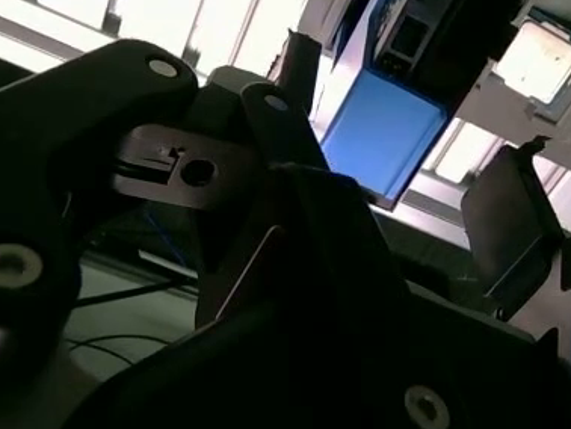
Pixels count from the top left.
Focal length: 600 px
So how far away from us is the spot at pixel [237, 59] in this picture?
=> roughly 29.3 centimetres
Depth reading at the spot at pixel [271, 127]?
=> roughly 10.4 centimetres
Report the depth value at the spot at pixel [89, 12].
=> roughly 29.0 centimetres
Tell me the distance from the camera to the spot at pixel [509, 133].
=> roughly 28.5 centimetres
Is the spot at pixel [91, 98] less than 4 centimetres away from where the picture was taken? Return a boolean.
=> false
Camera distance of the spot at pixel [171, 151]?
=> roughly 9.9 centimetres
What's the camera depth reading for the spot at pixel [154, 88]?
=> roughly 9.8 centimetres
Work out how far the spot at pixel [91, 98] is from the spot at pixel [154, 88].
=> roughly 1.1 centimetres
